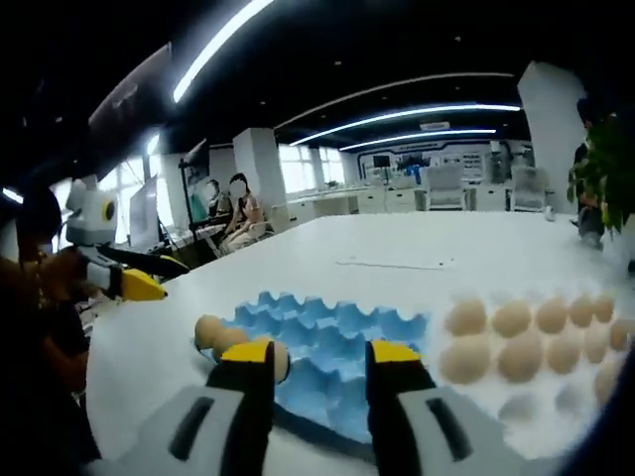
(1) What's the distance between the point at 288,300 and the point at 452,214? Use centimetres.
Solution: 77.3 cm
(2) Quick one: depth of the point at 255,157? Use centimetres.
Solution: 390.5 cm
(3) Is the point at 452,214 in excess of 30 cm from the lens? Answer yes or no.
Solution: yes
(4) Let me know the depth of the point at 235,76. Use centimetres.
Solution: 201.2 cm
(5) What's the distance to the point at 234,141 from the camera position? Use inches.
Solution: 159.3 in
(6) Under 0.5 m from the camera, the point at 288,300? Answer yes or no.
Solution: yes
